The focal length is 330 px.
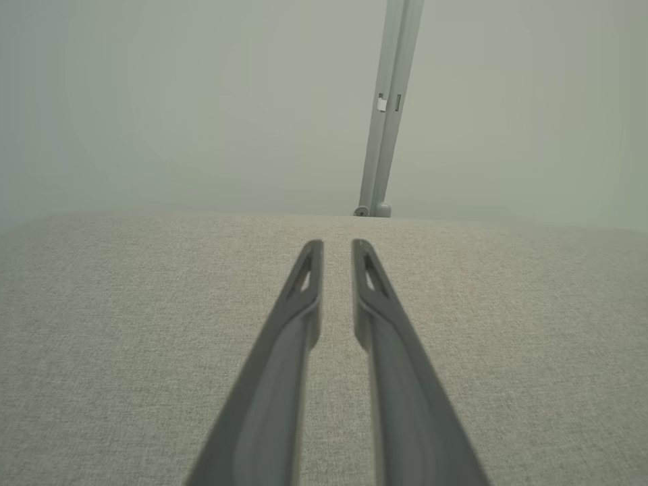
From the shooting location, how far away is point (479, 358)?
0.28 metres

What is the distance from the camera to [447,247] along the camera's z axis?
1.392 ft

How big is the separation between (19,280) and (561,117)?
1.01 metres

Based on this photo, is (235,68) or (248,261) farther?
(235,68)

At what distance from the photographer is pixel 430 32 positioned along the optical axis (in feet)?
2.06

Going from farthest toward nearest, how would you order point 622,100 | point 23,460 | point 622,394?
point 622,100, point 622,394, point 23,460

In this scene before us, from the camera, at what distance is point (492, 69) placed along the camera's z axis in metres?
0.67

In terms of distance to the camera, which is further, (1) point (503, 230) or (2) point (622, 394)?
(1) point (503, 230)

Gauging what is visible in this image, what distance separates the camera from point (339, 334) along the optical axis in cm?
28.6

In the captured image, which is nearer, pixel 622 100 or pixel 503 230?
pixel 503 230

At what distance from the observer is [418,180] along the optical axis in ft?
2.63

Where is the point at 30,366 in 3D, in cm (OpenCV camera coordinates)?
(-21.8, 9.2, 23.9)

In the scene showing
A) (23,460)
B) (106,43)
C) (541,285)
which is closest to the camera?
(23,460)

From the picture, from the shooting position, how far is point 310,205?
795 mm

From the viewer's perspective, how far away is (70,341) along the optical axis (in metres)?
0.26

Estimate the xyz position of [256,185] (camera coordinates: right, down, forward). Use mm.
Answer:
(-154, -132, 757)

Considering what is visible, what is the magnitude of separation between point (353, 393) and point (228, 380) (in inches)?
3.62

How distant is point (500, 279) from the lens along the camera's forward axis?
0.37 meters

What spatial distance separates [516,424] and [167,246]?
0.37m

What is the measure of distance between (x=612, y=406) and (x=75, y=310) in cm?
45.0

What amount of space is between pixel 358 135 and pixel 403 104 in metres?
0.12

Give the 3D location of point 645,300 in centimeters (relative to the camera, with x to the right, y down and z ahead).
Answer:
(37.0, 6.7, 36.2)

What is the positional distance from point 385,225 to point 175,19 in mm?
527
